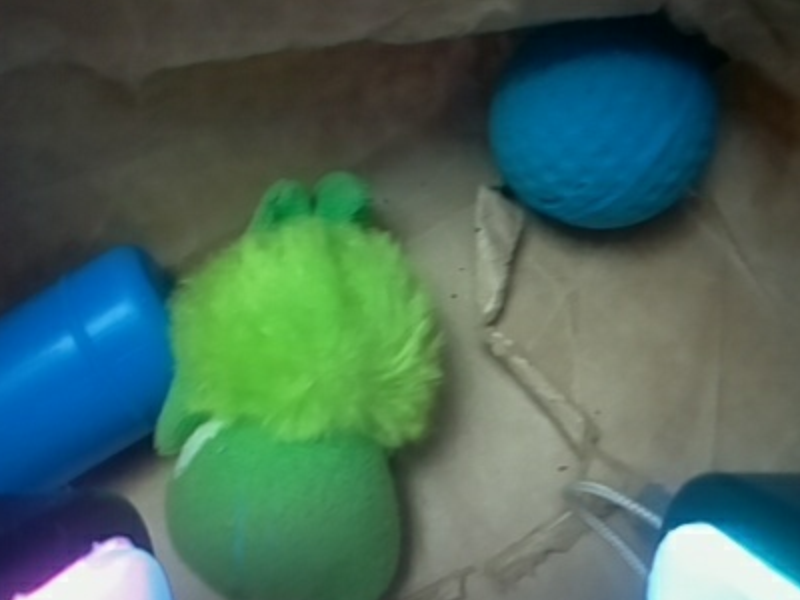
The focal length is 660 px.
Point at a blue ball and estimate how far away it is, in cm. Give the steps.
Location: (605, 109)
Opposite edges: (491, 123), (715, 123)
Apparent size = 715 - 491 = 224 px
Real size ≈ 3.8 cm
Distance from the camera = focal length · real size / apparent size = 660 · 3.8 / 224 = 11.2 cm
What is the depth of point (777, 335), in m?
0.12
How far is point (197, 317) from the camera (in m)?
0.10
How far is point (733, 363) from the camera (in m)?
0.12
